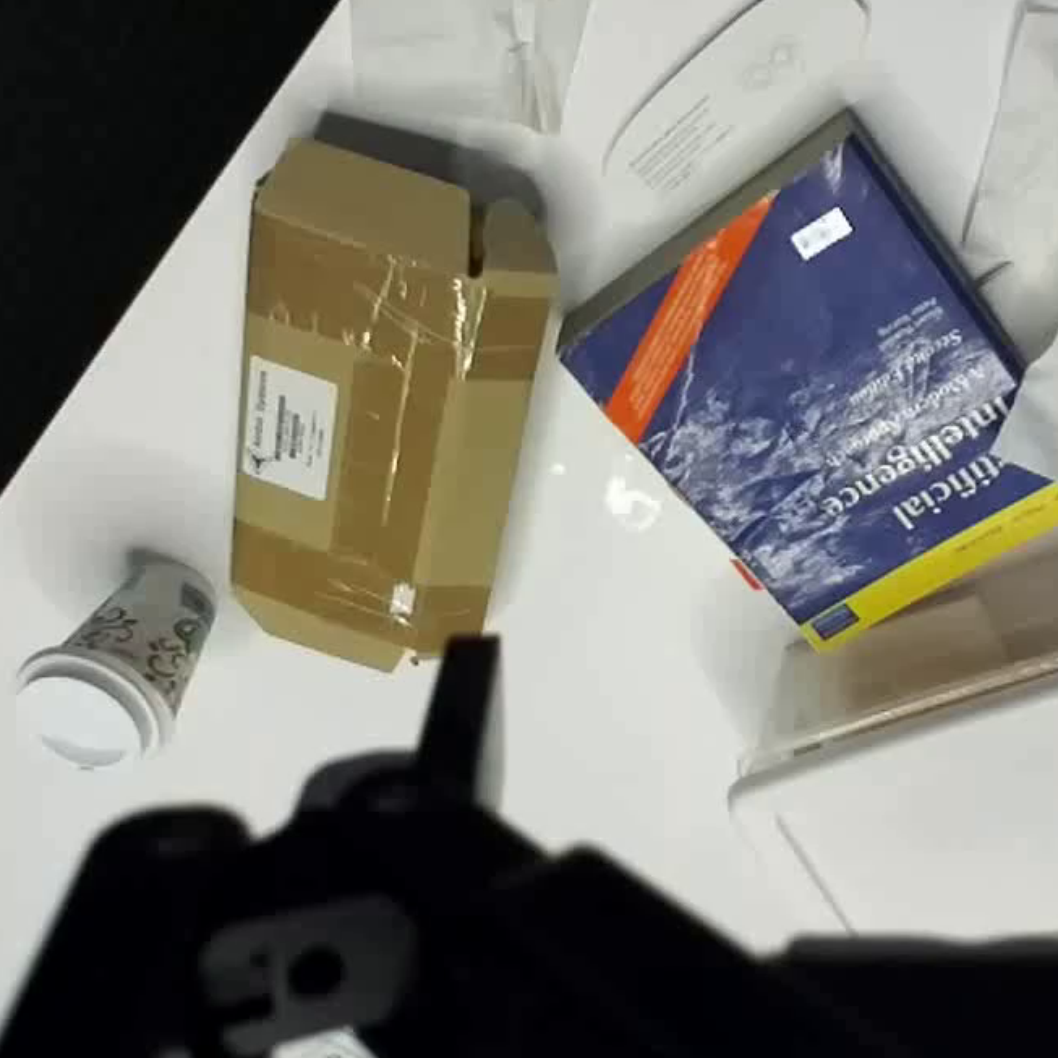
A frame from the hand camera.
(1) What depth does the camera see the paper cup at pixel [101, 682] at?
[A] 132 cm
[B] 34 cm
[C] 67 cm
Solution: [C] 67 cm
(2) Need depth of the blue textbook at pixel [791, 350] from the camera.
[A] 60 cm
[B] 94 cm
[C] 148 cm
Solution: [A] 60 cm
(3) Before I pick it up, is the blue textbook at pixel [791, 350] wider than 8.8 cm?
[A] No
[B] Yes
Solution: [B] Yes
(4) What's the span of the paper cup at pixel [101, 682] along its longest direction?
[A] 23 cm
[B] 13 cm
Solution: [B] 13 cm
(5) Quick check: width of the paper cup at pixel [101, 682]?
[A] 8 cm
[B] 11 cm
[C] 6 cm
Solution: [A] 8 cm
